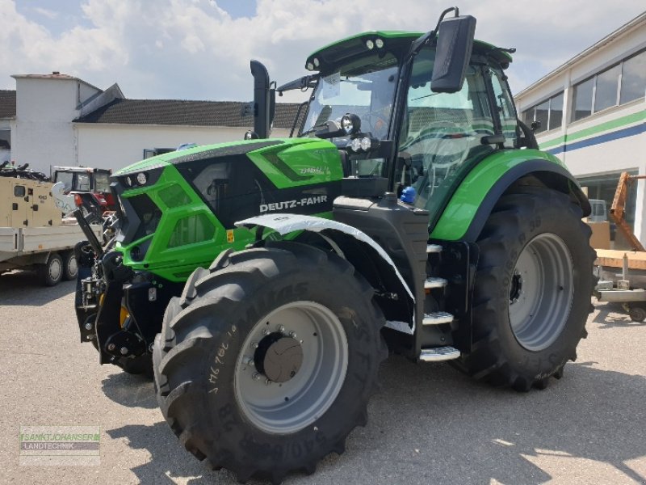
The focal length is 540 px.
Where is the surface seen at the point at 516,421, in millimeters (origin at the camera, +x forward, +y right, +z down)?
(3568, 1289, 1192)

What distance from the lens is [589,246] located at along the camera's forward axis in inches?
173

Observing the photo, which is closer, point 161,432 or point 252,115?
point 161,432

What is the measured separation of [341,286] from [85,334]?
182 cm

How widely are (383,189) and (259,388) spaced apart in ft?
4.80

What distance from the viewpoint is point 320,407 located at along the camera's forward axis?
299 cm

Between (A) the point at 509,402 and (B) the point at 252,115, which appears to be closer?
(A) the point at 509,402

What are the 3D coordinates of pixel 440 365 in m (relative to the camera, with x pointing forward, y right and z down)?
(4.63, 1.02, 1.06)

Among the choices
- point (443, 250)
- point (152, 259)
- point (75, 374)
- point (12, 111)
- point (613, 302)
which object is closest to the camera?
point (152, 259)

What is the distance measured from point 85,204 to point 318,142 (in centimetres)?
201

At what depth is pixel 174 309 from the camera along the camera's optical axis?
9.02 feet

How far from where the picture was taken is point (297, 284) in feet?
9.13

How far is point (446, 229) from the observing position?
376cm

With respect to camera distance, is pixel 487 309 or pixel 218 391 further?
pixel 487 309

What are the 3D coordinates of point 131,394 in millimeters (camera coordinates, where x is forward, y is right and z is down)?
(3992, -1430, 1135)

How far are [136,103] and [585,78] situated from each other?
2307cm

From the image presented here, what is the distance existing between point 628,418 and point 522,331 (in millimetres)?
946

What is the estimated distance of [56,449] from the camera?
10.5ft

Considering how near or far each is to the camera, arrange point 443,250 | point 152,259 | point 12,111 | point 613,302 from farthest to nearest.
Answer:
point 12,111 → point 613,302 → point 443,250 → point 152,259

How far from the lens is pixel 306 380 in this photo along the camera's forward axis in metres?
3.13

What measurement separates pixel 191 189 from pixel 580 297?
3173 mm

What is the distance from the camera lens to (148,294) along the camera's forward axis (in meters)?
3.20

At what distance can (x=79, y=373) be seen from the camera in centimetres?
450
